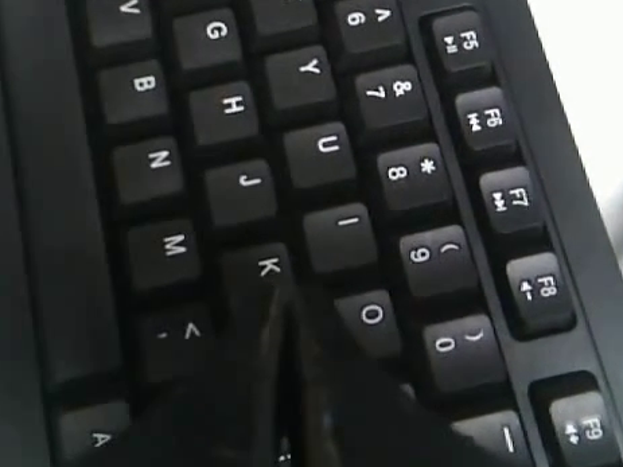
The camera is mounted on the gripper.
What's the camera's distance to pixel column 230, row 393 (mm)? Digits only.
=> 80
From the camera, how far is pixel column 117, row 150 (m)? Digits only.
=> 0.147
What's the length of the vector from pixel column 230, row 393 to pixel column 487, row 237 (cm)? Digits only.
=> 8.5
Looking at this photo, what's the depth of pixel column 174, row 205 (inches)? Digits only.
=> 5.8
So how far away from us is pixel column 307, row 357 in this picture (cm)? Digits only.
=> 9.1
